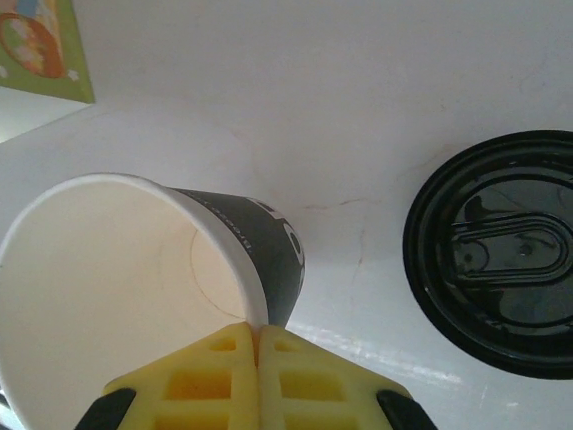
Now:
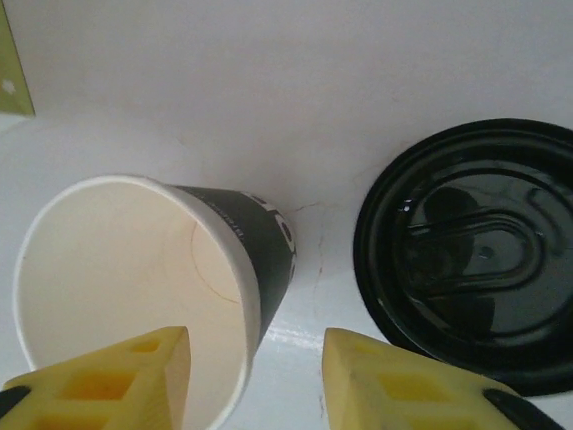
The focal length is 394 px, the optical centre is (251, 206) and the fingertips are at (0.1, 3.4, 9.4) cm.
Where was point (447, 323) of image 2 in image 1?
[484, 312]
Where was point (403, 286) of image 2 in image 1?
[444, 277]
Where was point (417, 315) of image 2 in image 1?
[457, 304]
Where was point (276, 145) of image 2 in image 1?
[325, 143]
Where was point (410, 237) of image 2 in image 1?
[453, 233]
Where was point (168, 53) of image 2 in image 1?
[227, 50]
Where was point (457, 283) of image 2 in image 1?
[495, 276]
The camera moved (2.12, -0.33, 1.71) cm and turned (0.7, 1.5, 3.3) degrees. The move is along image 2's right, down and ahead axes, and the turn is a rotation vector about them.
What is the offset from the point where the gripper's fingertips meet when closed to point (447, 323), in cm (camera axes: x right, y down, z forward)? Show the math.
In image 1: (484, 312)
Lens distortion: small
With the camera's turn undone = (484, 312) rotated by (-0.7, -1.5, -3.3) degrees = (477, 302)
Shift in x = 477 - 447 = 30 px
Pixels from centre = 477 - 251 = 226 px
Depth = (focal length * move right - pixels from centre * move ahead) / shift = (394 * 2.12 - 226 * 1.71) / 30 = (835.28 - 386.46) / 30 = 448.82 / 30 = 15.0 cm
Right of the camera = (x - centre x) * depth / focal length = (447 - 251) * 15.0 / 394 = 7.5 cm
Down from the camera = (y - centre y) * depth / focal length = (323 - 206) * 15.0 / 394 = 4.5 cm
From the fingertips = (right, down, depth) - fingertips = (7.5, 4.5, 15.0) - (0.1, 3.4, 9.4) = (7.4, 1.1, 5.6) cm
Between the fingers? no
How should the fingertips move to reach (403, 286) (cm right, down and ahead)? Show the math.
In image 1: (444, 277)
Lens distortion: small
With the camera's turn undone = (444, 277) rotated by (-0.7, -1.5, -3.3) degrees = (436, 270)
Shift in x = 436 - 403 = 33 px
Pixels from centre = 436 - 251 = 185 px
Depth = (focal length * move right - pixels from centre * move ahead) / shift = (394 * 2.12 - 185 * 1.71) / 33 = (835.28 - 316.35) / 33 = 518.93 / 33 = 15.7 cm
Right of the camera = (x - centre x) * depth / focal length = (403 - 251) * 15.7 / 394 = 6.1 cm
Down from the camera = (y - centre y) * depth / focal length = (286 - 206) * 15.7 / 394 = 3.2 cm
From the fingertips = (right, down, depth) - fingertips = (6.1, 3.2, 15.7) - (0.1, 3.4, 9.4) = (6.0, -0.2, 6.3) cm
Between the fingers? no
